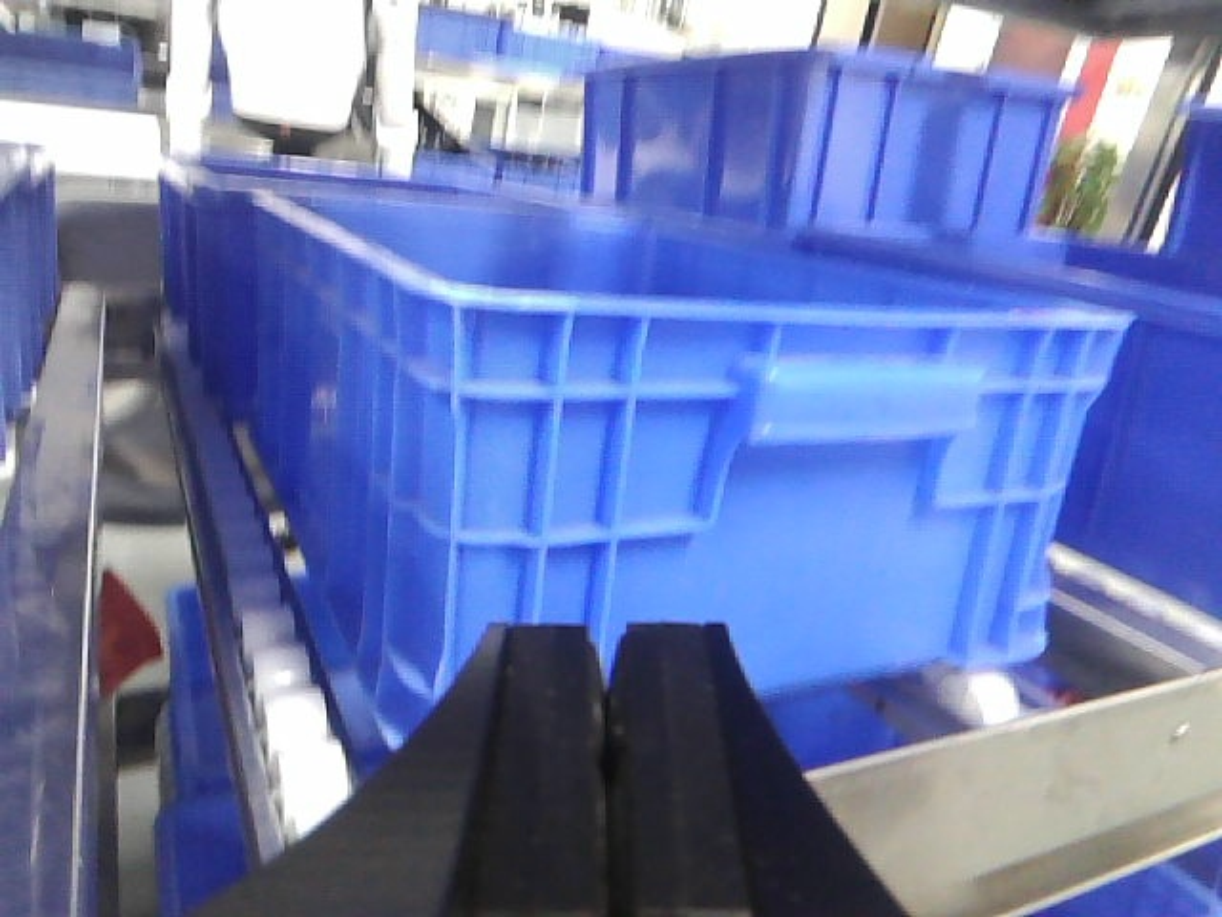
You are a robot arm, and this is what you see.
the blue bin located at (875, 142) major axis length: 47.5 centimetres
the blue bin located at (875, 142)_width: 15.3 centimetres
